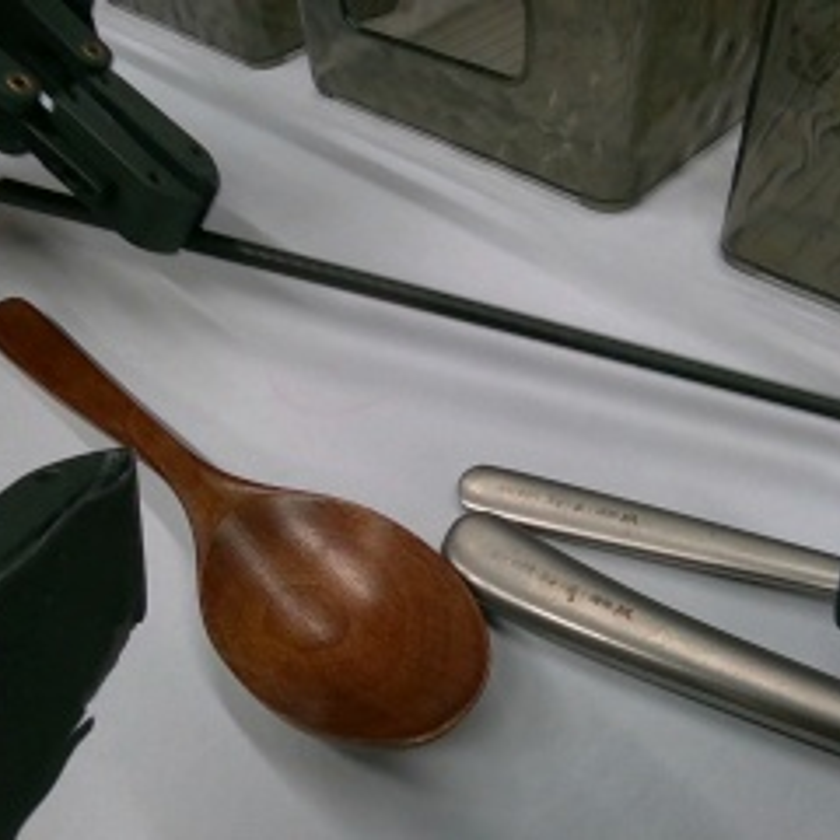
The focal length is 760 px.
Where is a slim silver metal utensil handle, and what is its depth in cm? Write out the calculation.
Location: (533, 586)
Opposite edges: (710, 703), (737, 642)
Apparent span = sqrt((737 - 710)^2 + (703 - 642)^2) = 67 px
Real span ≈ 1.2 cm
Distance = focal length * real span / apparent span = 760 * 1.2 / 67 = 13.6 cm
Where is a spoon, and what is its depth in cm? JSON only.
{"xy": [344, 621], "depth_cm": 12.6}
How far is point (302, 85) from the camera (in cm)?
30.8
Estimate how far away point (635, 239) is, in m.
0.217
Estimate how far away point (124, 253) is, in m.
0.243
